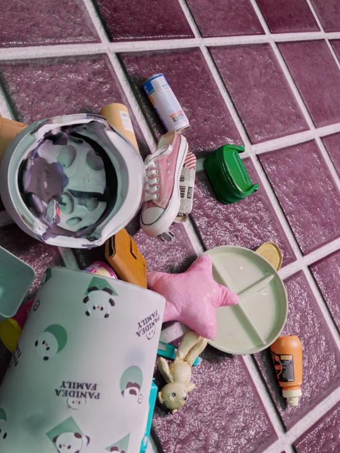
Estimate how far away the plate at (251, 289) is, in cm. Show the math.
Opposite edges: (244, 247), (244, 354)
Physical size ≈ 22.2 cm
Size in pixels = 354 - 247 = 107 px
Focal length ≈ 580 px
Distance = focal length × physical size / size in pixels = 580 × 22.2 / 107 = 120.3 cm
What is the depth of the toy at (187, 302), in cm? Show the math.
Opposite edges: (147, 272), (238, 301)
Physical size ≈ 18.3 cm
Size in pixels = √((238 - 147)² + (301 - 272)²) = 96 px
Distance = focal length × physical size / size in pixels = 580 × 18.3 / 96 = 110.6 cm
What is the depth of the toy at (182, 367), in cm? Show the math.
Opposite edges: (194, 331), (171, 412)
Physical size ≈ 15.7 cm
Size in pixels = √((194 - 171)² + (412 - 331)²) = 84 px
Distance = focal length × physical size / size in pixels = 580 × 15.7 / 84 = 108.4 cm
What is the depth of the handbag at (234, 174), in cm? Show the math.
Opposite edges: (219, 147), (240, 200)
Physical size ≈ 13.3 cm
Size in pixels = √((240 - 219)² + (200 - 147)²) = 57 px
Distance = focal length × physical size / size in pixels = 580 × 13.3 / 57 = 135.3 cm
